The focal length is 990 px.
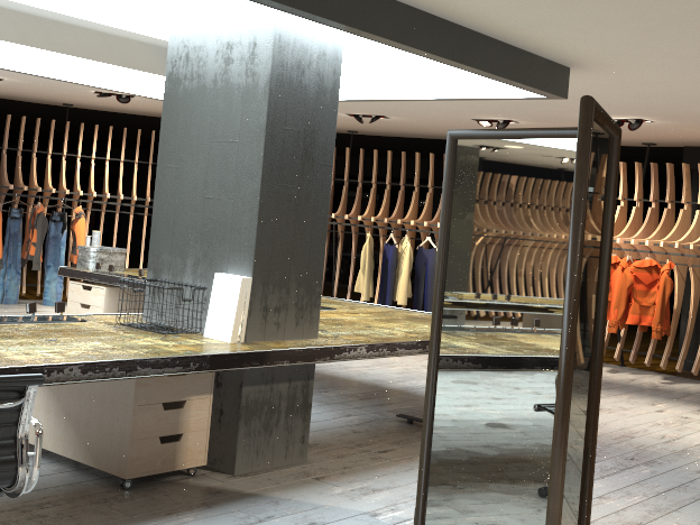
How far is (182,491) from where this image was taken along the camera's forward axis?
5.18 m

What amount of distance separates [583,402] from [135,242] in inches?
940

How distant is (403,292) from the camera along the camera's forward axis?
42.6 ft

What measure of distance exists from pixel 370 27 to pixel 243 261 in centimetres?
151

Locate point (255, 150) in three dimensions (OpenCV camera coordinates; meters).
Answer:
(-0.54, -0.63, 5.57)

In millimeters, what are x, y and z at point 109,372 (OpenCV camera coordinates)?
(-1075, 493, 4435)

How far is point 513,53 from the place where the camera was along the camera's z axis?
6872mm

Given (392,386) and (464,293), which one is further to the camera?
(392,386)

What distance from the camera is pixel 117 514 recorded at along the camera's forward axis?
4.71m

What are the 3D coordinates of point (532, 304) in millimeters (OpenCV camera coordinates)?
(700, 159, 3906)

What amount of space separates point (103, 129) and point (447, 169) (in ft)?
55.3

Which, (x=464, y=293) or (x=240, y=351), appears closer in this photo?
(x=464, y=293)

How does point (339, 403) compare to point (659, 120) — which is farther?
point (659, 120)

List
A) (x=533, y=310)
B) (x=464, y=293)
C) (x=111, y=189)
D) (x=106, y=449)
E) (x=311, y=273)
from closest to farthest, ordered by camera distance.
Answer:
1. (x=533, y=310)
2. (x=464, y=293)
3. (x=106, y=449)
4. (x=311, y=273)
5. (x=111, y=189)

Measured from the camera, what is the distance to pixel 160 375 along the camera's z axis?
468cm

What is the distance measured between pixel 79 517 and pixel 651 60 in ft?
16.0

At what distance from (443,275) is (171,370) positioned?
1.41m

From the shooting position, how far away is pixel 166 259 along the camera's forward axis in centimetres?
599

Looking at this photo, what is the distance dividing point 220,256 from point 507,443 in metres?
2.33

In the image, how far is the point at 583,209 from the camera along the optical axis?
116 inches

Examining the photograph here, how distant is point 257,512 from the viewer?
4.98m

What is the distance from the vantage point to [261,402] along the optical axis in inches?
226

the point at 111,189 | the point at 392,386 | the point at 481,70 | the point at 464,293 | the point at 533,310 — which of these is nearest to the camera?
the point at 533,310
